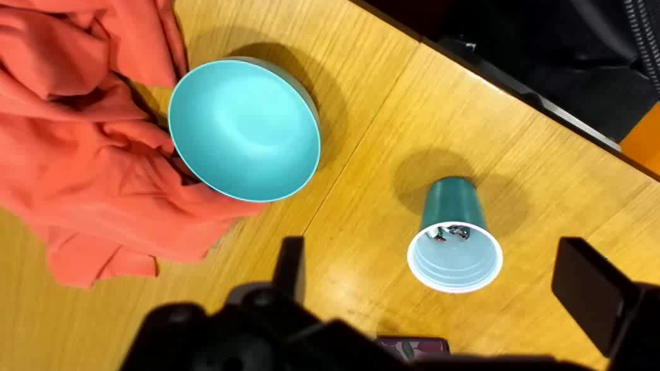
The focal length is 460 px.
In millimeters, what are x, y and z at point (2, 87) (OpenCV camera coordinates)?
(-320, -96, 466)

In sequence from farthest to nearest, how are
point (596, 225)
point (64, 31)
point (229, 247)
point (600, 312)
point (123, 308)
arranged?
point (123, 308) > point (229, 247) > point (596, 225) > point (64, 31) > point (600, 312)

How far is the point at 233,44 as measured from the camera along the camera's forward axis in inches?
20.66

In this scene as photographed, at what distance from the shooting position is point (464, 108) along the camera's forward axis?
516 millimetres

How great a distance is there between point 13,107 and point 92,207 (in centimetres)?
13.9

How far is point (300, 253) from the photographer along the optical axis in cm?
14.5

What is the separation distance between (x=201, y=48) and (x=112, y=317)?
1.832 ft

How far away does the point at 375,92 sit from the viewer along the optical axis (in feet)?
1.720

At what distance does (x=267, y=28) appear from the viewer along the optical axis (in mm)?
509

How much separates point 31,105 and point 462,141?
1.512ft

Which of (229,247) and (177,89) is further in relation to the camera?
(229,247)

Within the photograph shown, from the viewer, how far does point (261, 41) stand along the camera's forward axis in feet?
1.697

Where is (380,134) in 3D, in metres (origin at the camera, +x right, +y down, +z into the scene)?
(0.060, -0.061, 0.550)

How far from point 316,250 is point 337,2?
0.337m

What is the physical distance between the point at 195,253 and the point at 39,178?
20.5 centimetres

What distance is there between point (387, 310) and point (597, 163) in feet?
1.181

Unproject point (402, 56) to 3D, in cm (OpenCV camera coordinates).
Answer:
(7.8, -13.8, 49.8)

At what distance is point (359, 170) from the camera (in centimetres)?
58.1

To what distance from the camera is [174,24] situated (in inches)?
20.47

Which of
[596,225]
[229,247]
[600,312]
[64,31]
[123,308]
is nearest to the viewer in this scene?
[600,312]

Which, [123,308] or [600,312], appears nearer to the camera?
[600,312]

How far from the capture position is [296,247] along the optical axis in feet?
0.485

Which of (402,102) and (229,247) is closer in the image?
(402,102)
